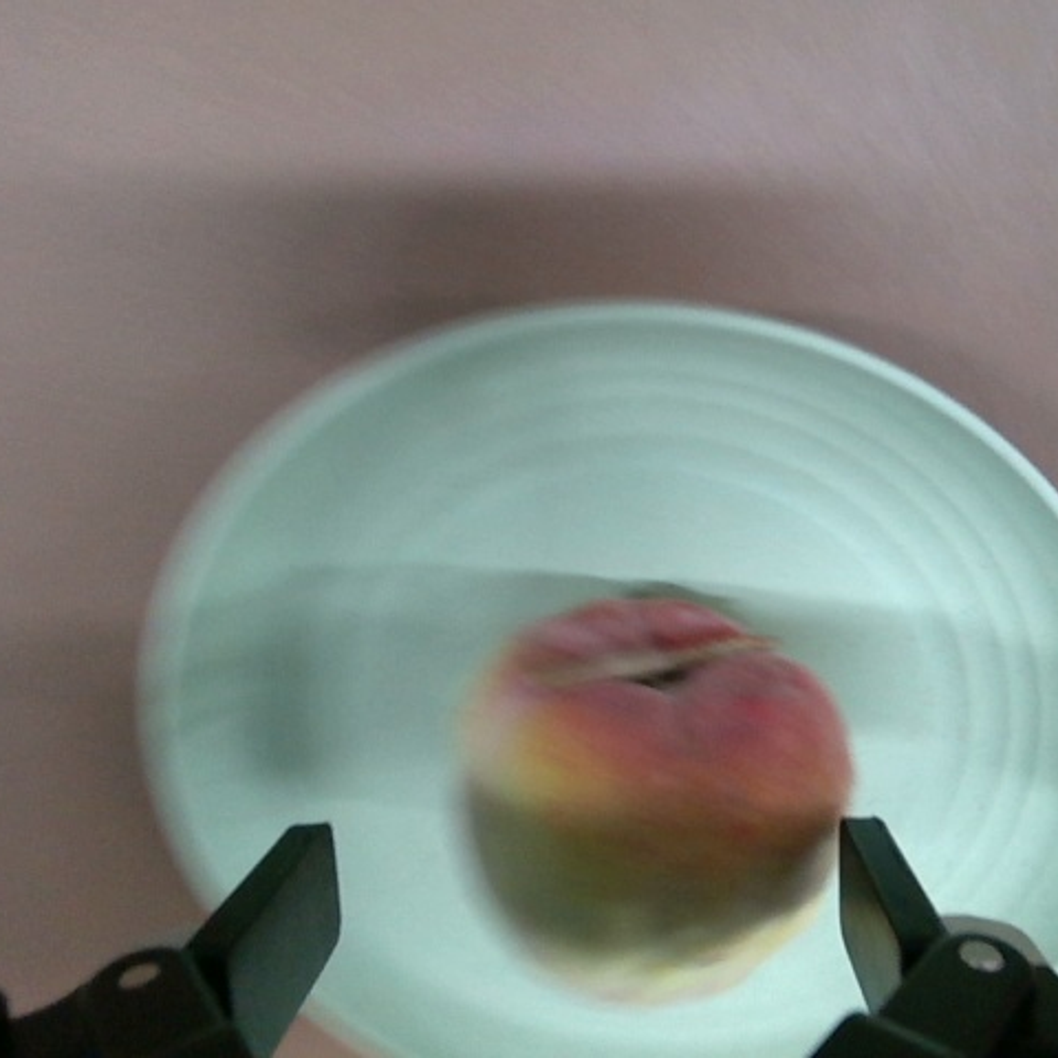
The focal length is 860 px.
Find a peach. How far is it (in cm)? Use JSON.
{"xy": [657, 765], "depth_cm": 15.3}
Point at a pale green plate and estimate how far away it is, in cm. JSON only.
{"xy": [516, 457], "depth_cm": 19.1}
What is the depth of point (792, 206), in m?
0.174
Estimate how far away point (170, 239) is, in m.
0.185
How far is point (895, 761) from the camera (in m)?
0.212
